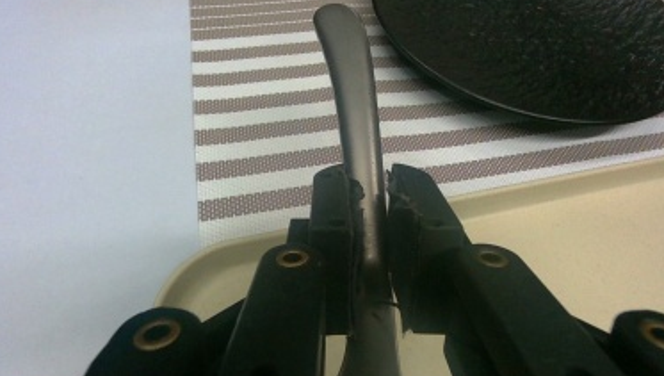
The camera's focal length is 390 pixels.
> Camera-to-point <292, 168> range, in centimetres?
~20.1cm
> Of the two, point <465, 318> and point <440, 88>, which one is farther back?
point <440, 88>
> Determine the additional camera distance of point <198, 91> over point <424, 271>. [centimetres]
~14.9cm
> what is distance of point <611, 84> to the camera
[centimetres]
~23.4cm
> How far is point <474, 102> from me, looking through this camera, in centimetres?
~23.5cm
